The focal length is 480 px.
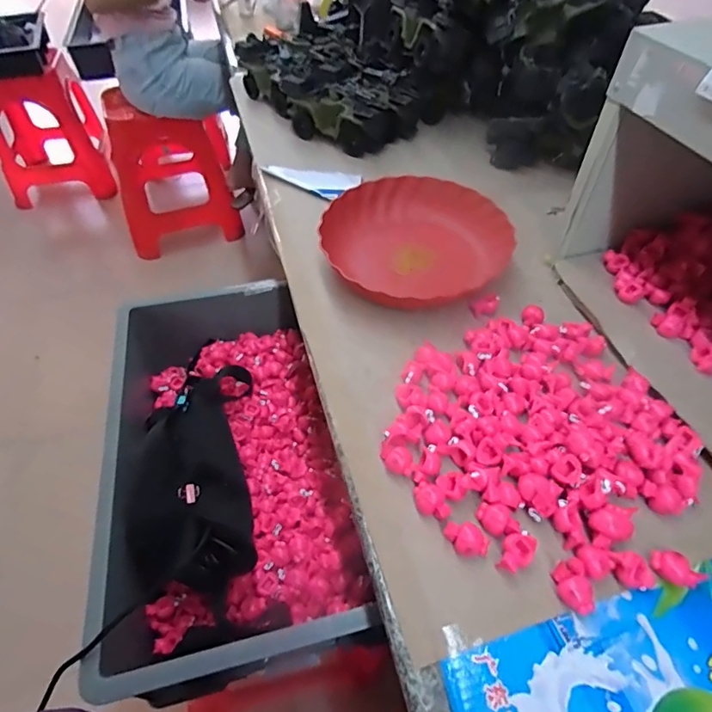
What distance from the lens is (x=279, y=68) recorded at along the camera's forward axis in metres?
0.922

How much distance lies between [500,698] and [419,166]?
2.244 ft

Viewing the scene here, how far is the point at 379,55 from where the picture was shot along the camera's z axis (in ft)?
3.028

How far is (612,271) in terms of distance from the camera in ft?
2.002

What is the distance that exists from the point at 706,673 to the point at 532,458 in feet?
0.624

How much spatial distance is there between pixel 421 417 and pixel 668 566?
232mm

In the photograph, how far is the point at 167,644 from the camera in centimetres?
54.3

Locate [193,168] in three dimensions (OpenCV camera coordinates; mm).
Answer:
(-711, -820, 2111)

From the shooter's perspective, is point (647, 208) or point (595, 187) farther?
point (647, 208)

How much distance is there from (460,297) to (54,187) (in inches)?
81.20

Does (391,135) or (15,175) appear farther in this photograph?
(15,175)

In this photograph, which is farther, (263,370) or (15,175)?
(15,175)

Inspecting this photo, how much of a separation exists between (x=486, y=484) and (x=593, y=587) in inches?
4.43

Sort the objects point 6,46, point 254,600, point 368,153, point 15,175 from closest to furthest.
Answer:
point 254,600 → point 368,153 → point 6,46 → point 15,175

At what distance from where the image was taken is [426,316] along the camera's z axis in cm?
60.5

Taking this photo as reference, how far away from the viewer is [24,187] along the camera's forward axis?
6.575 feet

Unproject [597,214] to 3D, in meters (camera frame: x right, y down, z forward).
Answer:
(0.296, -0.174, 0.591)

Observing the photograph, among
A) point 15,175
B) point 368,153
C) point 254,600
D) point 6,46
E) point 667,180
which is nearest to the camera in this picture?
point 254,600

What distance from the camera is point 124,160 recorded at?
1.567 m

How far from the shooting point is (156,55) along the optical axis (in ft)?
4.554

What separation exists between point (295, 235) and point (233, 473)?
0.332 meters

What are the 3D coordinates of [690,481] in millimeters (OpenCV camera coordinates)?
(297, 112, 428)

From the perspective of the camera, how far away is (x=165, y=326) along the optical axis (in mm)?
759
